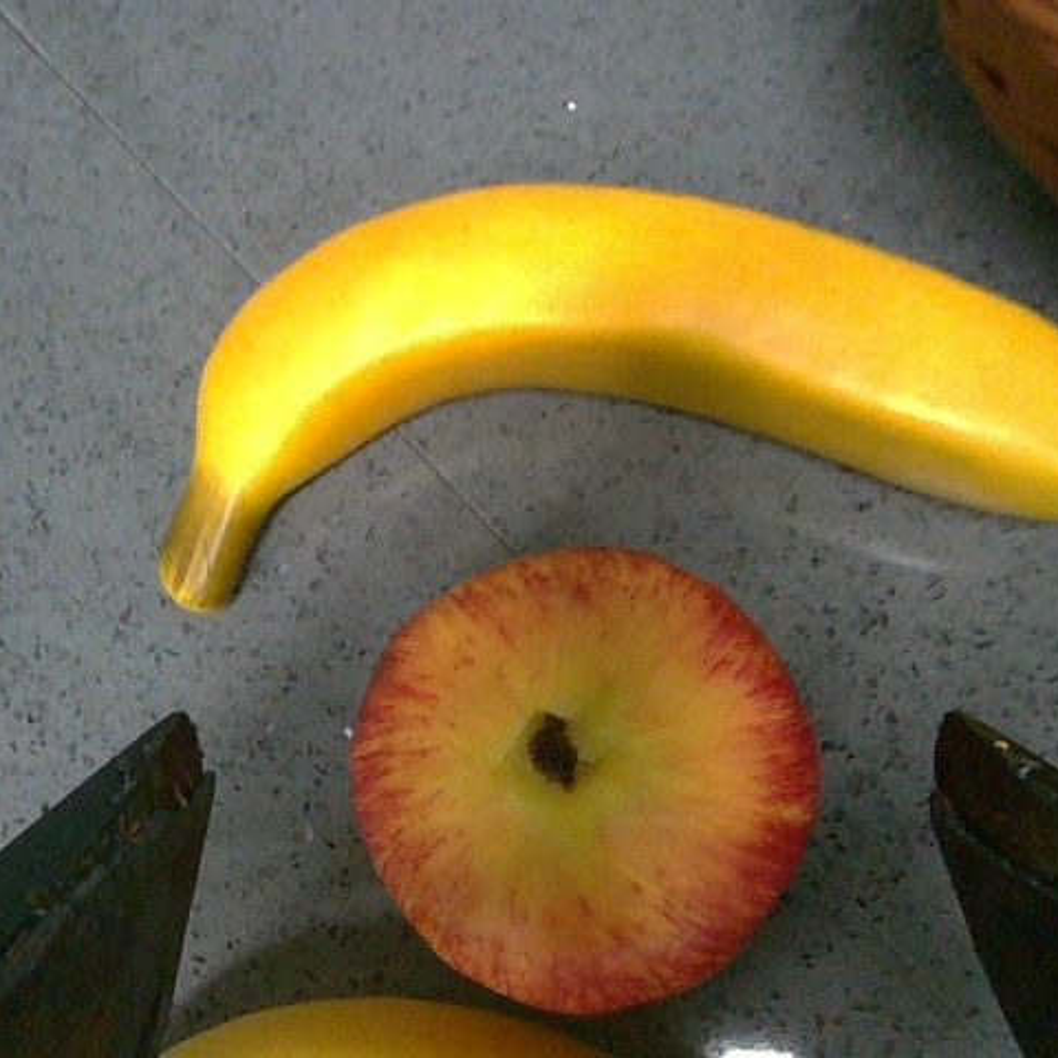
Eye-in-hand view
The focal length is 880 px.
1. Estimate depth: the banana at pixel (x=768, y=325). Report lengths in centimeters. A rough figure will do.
Estimated at 16 cm.
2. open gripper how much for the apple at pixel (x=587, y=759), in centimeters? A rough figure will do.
6 cm or so.
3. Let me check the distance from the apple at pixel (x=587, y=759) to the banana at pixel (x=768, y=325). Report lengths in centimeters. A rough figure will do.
roughly 9 cm
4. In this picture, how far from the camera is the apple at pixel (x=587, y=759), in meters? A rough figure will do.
0.11 m, roughly.
